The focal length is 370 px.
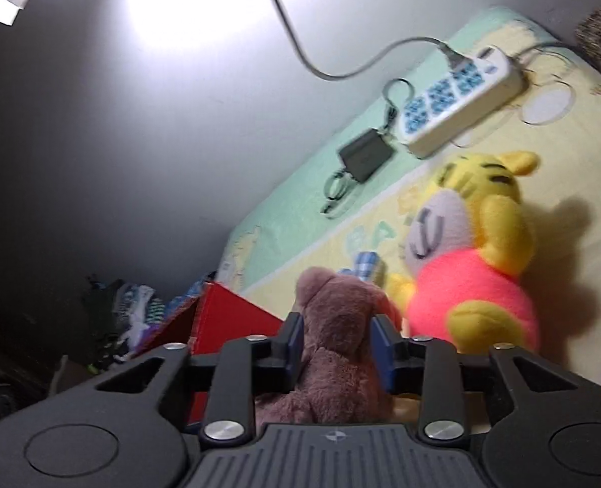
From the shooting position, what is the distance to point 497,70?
1.087 ft

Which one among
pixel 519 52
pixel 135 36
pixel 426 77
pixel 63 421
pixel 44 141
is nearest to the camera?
pixel 63 421

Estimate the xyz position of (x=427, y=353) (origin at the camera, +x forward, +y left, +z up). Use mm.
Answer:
(87, -31, -28)

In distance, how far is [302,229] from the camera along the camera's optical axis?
59.4 centimetres

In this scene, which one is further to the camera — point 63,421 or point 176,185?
point 176,185

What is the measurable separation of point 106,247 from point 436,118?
1.01 meters

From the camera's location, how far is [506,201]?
192 millimetres

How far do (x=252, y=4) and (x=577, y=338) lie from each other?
637mm

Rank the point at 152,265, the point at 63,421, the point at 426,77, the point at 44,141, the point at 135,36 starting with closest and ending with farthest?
the point at 63,421
the point at 426,77
the point at 135,36
the point at 44,141
the point at 152,265

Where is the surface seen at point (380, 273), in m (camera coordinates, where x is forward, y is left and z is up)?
(0.367, -0.079, -0.030)

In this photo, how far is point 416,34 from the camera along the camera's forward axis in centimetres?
54.0

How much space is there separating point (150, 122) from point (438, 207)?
2.239ft

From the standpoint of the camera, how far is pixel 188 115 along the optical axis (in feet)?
2.32

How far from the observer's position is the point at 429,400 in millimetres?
65

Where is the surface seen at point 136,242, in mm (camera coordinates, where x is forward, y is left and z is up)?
(1015, 477, 0)

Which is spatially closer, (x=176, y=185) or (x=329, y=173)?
(x=329, y=173)

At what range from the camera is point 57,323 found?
1534mm

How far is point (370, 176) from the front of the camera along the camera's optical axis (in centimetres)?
50.8

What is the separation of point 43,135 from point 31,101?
99mm

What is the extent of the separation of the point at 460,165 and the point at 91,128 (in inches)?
32.19

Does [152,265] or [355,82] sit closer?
[355,82]

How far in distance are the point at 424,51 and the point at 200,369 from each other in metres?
0.64

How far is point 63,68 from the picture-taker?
637mm
